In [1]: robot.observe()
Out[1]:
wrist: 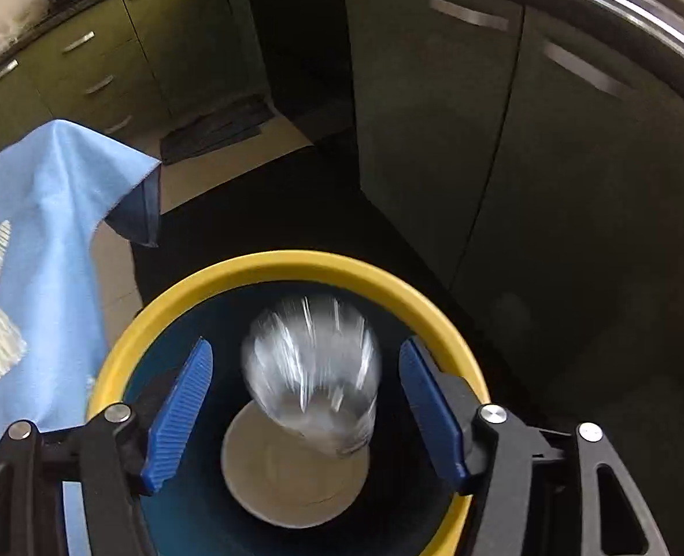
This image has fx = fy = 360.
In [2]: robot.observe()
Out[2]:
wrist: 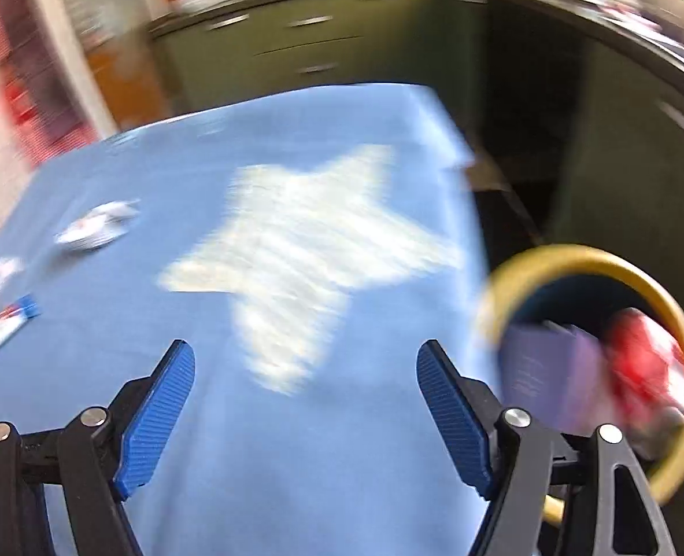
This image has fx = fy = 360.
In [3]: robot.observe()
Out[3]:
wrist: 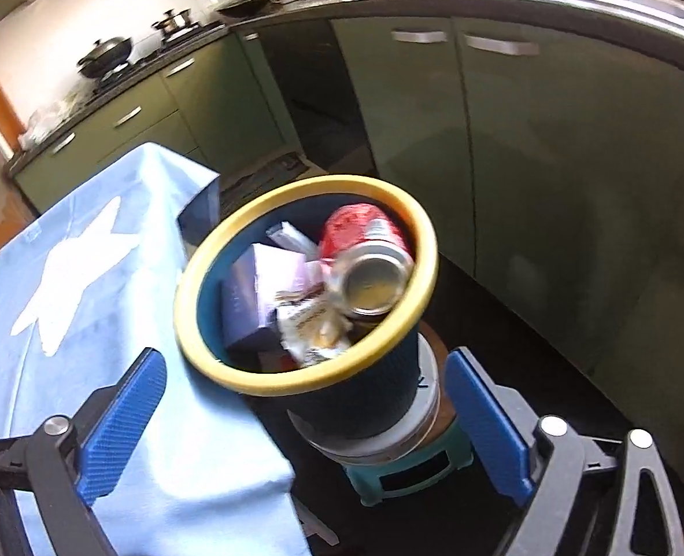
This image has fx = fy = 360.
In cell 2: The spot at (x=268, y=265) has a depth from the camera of 24.3 centimeters.
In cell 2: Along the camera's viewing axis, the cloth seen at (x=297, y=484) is 15.2 centimeters out.
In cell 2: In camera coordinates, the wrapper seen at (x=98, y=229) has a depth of 26.6 centimeters.
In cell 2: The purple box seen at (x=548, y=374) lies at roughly 22.2 centimeters from the camera.
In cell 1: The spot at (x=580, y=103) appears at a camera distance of 29.1 centimeters.
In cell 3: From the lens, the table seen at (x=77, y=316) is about 25.3 centimeters away.
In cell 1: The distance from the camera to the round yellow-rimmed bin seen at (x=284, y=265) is 20.9 centimeters.
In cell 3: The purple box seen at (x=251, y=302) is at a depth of 28.5 centimeters.
